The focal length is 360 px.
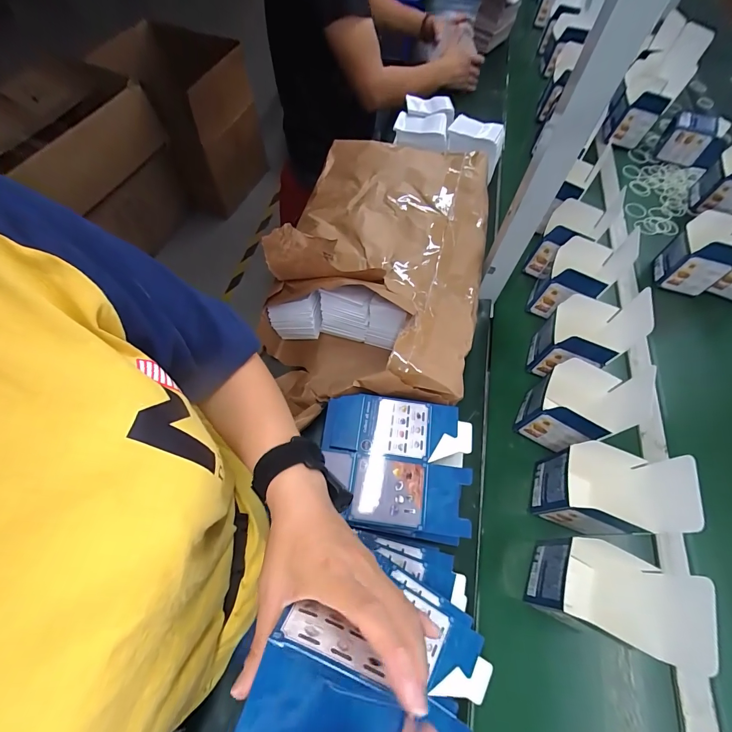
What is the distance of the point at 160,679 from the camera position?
205mm

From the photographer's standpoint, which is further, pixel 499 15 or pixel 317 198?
pixel 499 15

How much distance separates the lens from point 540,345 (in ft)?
2.037

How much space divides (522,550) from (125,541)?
0.512m

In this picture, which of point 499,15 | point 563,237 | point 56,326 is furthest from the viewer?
point 499,15

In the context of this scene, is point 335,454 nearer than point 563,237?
Yes

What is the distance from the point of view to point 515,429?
0.568m

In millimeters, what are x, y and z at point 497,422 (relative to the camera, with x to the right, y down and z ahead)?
(216, 94, 590)

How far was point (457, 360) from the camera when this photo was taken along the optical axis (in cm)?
50.4

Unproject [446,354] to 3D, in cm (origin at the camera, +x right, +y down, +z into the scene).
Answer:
(11.2, -1.6, 50.3)

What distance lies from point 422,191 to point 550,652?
725 mm

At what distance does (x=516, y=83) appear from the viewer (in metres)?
1.110

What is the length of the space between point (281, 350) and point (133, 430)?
1.555 ft

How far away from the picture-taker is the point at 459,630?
16.15 inches

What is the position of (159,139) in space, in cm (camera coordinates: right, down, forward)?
(-73.4, -80.8, 127.8)

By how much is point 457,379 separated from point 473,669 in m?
0.331

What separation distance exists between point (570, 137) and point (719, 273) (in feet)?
1.505

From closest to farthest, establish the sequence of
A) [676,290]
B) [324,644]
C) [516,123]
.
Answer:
[324,644] < [676,290] < [516,123]

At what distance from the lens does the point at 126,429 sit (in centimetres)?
18.8

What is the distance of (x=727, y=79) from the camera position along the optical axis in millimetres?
1003

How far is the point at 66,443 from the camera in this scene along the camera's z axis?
168 mm

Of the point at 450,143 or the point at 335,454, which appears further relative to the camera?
the point at 450,143

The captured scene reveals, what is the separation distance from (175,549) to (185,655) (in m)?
0.094
